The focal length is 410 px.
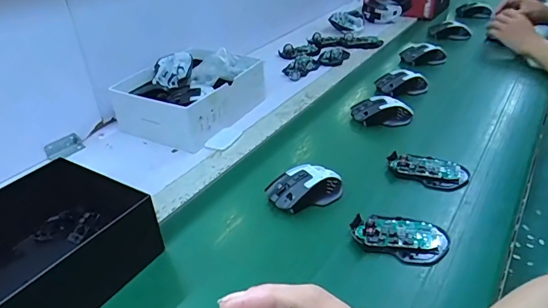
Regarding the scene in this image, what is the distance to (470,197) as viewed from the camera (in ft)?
1.887

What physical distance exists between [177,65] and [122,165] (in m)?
0.259

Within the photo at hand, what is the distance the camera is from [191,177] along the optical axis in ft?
2.174

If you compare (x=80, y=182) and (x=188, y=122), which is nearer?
(x=80, y=182)

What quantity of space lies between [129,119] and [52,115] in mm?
126

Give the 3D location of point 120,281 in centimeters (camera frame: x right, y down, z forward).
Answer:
(-17.8, 14.9, 47.9)

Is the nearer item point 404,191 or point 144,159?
point 404,191

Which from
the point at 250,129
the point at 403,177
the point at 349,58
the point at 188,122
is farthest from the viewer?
the point at 349,58

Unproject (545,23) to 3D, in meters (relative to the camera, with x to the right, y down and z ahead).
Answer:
(0.665, -0.320, 1.010)

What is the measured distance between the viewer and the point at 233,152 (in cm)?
71.0

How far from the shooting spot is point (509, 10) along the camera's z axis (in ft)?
3.130

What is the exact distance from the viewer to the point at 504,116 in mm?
753

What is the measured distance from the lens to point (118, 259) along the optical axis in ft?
1.562

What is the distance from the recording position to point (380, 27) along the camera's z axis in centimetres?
123.9

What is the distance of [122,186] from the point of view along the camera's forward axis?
0.500 metres

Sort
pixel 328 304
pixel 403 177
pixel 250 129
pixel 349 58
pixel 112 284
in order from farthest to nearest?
pixel 349 58 > pixel 250 129 > pixel 403 177 > pixel 112 284 > pixel 328 304

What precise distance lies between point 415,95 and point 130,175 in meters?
0.567

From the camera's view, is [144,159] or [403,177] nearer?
[403,177]

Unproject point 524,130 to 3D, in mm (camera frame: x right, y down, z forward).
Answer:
(431, -41, 709)

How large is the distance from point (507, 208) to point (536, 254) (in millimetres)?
87

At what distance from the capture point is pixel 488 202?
1.863ft

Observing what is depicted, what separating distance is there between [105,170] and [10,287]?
256mm

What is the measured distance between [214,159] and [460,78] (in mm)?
557
